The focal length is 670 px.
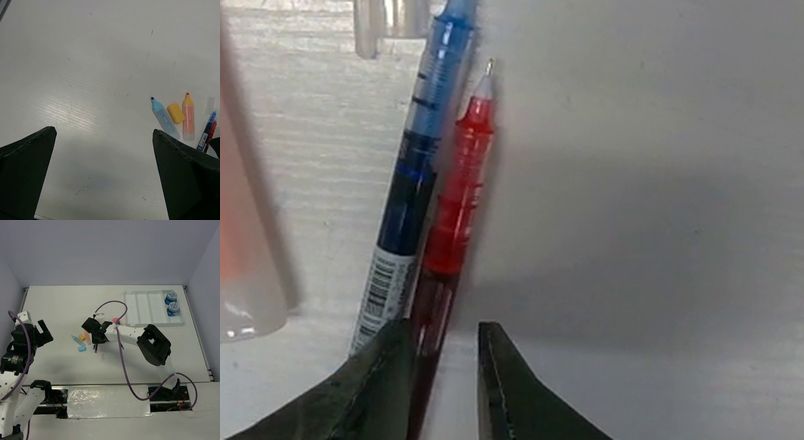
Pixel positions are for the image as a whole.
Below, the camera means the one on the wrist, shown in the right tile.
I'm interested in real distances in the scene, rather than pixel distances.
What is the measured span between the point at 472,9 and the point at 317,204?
5.8 centimetres

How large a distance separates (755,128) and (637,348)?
0.190 feet

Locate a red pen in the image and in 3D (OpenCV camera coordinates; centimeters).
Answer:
(457, 189), at (-1.3, -0.7, 15.2)

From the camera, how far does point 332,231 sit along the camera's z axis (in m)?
0.160

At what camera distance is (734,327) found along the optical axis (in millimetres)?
164

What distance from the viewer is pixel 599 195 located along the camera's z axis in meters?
0.156

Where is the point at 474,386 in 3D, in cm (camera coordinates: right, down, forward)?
(-1.0, 4.2, 17.0)

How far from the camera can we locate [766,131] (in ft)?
0.498

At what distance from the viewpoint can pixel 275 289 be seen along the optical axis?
0.159 metres

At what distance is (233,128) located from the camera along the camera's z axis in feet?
0.501

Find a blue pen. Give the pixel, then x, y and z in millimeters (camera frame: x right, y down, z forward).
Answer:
[421,155], at (-20, -14, 149)

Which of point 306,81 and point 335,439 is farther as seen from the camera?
point 306,81

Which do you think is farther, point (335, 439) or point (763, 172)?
point (763, 172)

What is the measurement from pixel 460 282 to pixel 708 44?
0.077 meters

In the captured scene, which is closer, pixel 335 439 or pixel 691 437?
pixel 335 439

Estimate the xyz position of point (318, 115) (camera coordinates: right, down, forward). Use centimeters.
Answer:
(-4.4, -2.4, 15.3)

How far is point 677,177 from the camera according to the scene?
6.10 inches

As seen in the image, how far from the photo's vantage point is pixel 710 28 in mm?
146

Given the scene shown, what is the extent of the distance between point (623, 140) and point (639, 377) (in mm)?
59
